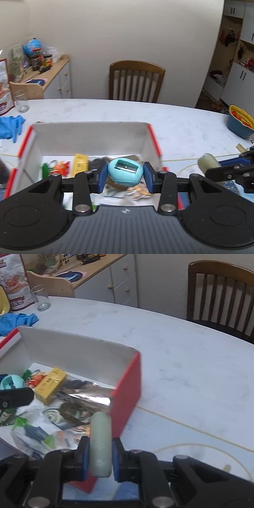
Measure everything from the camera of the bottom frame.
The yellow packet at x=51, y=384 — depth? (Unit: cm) 40.2 centimetres or so.
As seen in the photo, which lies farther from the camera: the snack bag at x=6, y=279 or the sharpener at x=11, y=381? Looks like the snack bag.
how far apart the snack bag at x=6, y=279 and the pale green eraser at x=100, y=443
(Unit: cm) Around 72.3 centimetres, point to point.
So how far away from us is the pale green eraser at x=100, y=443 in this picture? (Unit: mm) Close to 131 millimetres.
